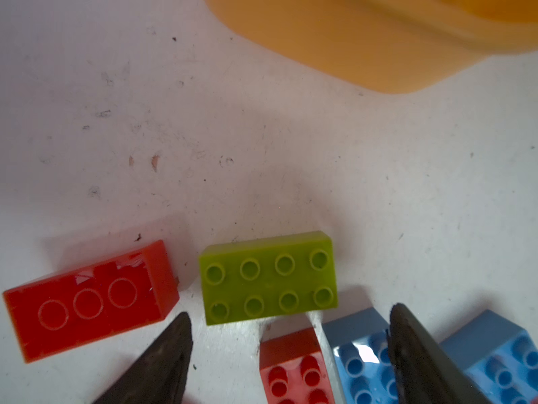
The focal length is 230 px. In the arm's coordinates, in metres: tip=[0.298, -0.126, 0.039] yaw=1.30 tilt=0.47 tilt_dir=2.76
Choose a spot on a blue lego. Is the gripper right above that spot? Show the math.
Blue lego: at (359, 352)
Spot straight below the gripper: (267, 312)
Offset right in the picture ≈ 0.032 m
Offset up in the picture ≈ -0.002 m
Picture right, in the arm's axes = (cos(yaw), sin(yaw)) = (cos(1.30), sin(1.30)) = (0.267, 0.964)
Picture up, in the arm's axes = (-sin(yaw), cos(yaw)) = (-0.964, 0.267)
Move = offset right × picture right + offset up × picture up = 0.032 × (0.267, 0.964) + (-0.002) × (-0.964, 0.267) = (0.010, 0.030) m
Goal = tip + move = (0.298, -0.126) + (0.010, 0.030) = (0.308, -0.096) m
Distance to move = √(0.010² + 0.030²) = 0.032 m
Lined up (within 0.02 m)? 0.032 ≥ 0.02, so no
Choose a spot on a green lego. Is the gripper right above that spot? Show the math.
Green lego: at (267, 278)
Spot straight below the gripper: (267, 312)
Offset right in the picture ≈ 0.000 m
Offset up in the picture ≈ 0.016 m
Picture right, in the arm's axes = (cos(yaw), sin(yaw)) = (cos(1.30), sin(1.30)) = (0.267, 0.964)
Picture up, in the arm's axes = (-sin(yaw), cos(yaw)) = (-0.964, 0.267)
Move = offset right × picture right + offset up × picture up = 0.000 × (0.267, 0.964) + 0.016 × (-0.964, 0.267) = (-0.015, 0.004) m
Goal = tip + move = (0.298, -0.126) + (-0.015, 0.004) = (0.283, -0.122) m
Distance to move = √((-0.015)² + 0.004²) = 0.016 m
Lined up (within 0.02 m)? 0.016 < 0.02, so yes
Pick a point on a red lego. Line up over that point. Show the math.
Red lego: at (295, 364)
Spot straight below the gripper: (267, 312)
Offset right in the picture ≈ 0.013 m
Offset up in the picture ≈ -0.024 m
Picture right, in the arm's axes = (cos(yaw), sin(yaw)) = (cos(1.30), sin(1.30)) = (0.267, 0.964)
Picture up, in the arm's axes = (-sin(yaw), cos(yaw)) = (-0.964, 0.267)
Move = offset right × picture right + offset up × picture up = 0.013 × (0.267, 0.964) + (-0.024) × (-0.964, 0.267) = (0.027, 0.006) m
Goal = tip + move = (0.298, -0.126) + (0.027, 0.006) = (0.325, -0.120) m
Distance to move = √(0.027² + 0.006²) = 0.028 m
Already lined up (within 0.02 m)? 0.028 ≥ 0.02, so no
